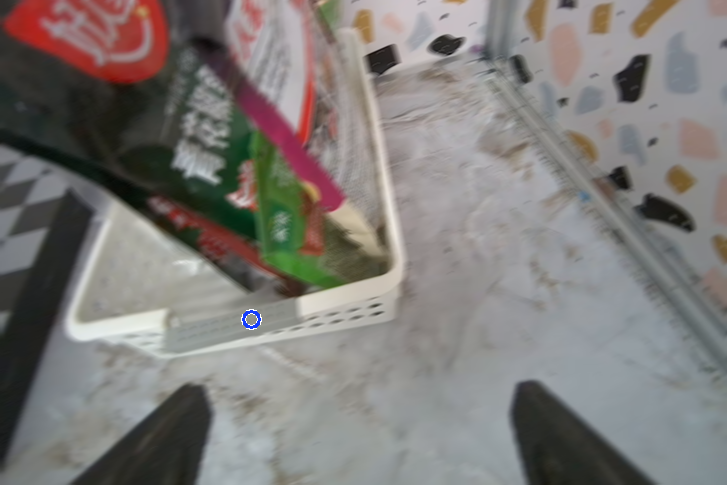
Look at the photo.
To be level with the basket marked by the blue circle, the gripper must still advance 8.3 centimeters.
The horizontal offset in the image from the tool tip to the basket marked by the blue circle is 6.4 centimeters left.
